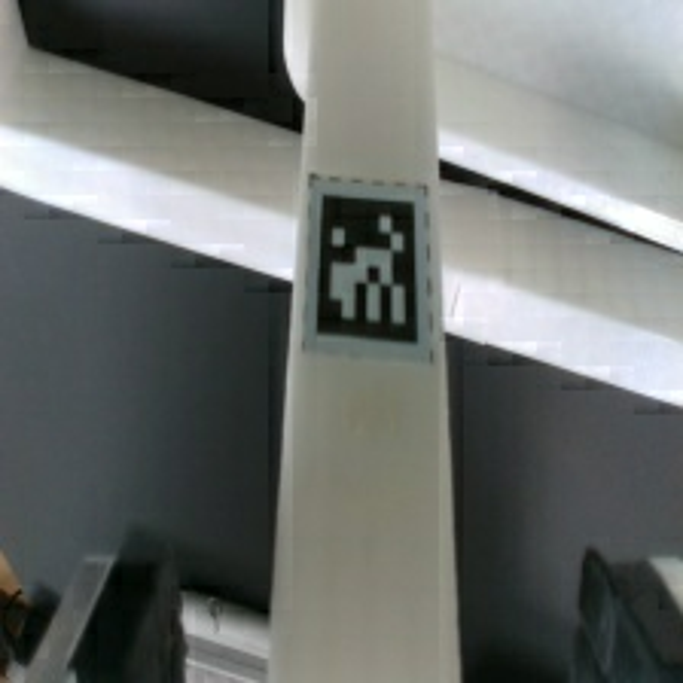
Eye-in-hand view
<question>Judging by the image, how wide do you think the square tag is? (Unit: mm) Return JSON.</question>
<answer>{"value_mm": 26}</answer>
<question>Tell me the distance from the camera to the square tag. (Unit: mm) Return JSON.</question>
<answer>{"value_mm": 103}</answer>
